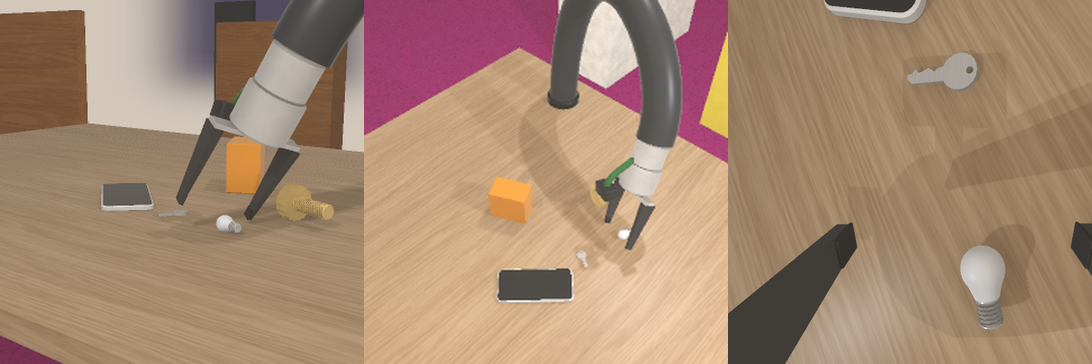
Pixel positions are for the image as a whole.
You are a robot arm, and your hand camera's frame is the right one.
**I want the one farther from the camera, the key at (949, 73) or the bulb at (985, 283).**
The key

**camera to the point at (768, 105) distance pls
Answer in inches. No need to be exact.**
About 8 in

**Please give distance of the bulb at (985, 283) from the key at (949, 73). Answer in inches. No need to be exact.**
About 4 in

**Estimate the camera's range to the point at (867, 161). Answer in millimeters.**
About 161 mm

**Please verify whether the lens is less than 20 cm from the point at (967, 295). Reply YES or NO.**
YES

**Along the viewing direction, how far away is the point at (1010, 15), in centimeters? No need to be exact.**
About 12 cm

